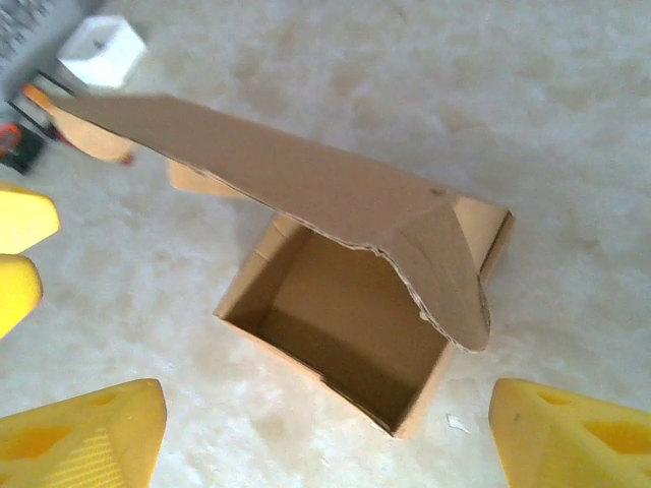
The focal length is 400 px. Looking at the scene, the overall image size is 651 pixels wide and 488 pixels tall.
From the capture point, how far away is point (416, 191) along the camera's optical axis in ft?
0.406

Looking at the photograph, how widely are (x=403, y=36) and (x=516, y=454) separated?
0.421m

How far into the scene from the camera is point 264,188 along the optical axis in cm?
10.6

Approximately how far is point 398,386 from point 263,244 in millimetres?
142

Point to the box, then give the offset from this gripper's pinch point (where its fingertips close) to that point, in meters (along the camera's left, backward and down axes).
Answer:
(336, 325), offset (-0.007, -0.215, 0.024)

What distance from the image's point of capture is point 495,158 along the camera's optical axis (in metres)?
0.324

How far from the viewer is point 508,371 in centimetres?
26.1

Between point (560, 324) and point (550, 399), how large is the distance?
214 mm

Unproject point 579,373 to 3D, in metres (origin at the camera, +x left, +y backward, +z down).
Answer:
(-0.159, -0.248, 0.079)

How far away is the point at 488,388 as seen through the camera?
0.260 metres

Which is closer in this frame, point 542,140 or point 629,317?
point 629,317

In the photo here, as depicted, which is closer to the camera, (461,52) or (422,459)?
(422,459)

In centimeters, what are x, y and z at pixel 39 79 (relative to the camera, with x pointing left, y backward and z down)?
(41.8, -57.7, -24.6)

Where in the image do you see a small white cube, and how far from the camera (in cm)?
(102,51), 52.5 cm

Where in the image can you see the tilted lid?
(305,183)

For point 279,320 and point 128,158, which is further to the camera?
point 128,158

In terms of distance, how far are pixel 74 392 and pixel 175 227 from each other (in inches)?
6.94

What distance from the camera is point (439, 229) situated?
0.110 meters

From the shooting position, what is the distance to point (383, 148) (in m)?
0.361

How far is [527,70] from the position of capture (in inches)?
13.67
